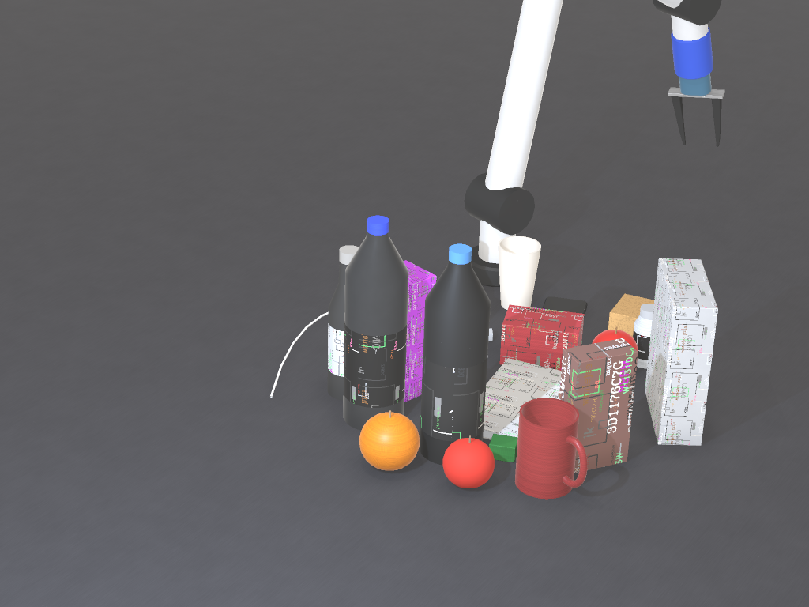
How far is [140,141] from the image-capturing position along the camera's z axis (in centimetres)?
340.9

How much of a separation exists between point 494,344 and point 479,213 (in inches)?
10.26

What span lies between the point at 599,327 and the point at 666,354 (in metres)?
0.37

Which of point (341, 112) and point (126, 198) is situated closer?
point (126, 198)

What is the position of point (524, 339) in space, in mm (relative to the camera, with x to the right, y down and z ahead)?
(182, 54, 2615)

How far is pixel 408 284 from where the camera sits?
2453mm

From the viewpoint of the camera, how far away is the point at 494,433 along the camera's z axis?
2.44 meters

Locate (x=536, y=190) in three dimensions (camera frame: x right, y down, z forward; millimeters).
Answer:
(247, -213, 3248)

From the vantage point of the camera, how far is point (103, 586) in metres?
2.12

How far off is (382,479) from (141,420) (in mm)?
373

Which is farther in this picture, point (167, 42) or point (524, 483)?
point (167, 42)

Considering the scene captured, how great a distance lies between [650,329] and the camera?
261.7 cm

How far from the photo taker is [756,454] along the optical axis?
2436 millimetres

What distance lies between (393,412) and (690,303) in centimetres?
43.2

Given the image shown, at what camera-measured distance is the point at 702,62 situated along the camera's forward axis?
9.824ft

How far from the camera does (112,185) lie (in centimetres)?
321.1

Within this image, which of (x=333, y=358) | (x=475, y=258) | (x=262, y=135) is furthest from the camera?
(x=262, y=135)
